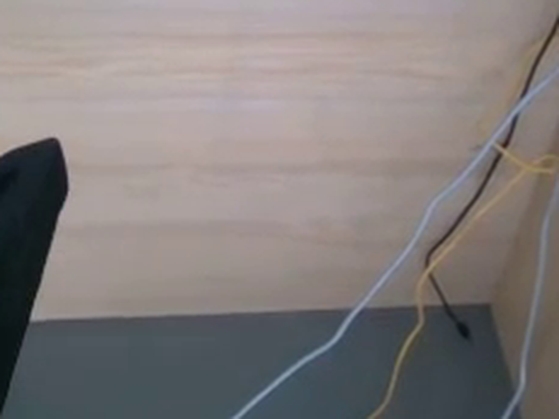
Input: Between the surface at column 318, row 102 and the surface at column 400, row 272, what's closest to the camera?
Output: The surface at column 318, row 102.
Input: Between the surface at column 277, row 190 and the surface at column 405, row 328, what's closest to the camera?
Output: The surface at column 277, row 190.
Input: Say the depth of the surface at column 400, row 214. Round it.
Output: ~109cm.
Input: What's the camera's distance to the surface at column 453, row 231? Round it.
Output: ~111cm.
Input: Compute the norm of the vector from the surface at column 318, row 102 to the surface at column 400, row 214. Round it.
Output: ~23cm.
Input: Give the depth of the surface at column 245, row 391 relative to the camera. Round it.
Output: ~114cm.
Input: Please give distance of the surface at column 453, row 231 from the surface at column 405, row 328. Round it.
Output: ~18cm.
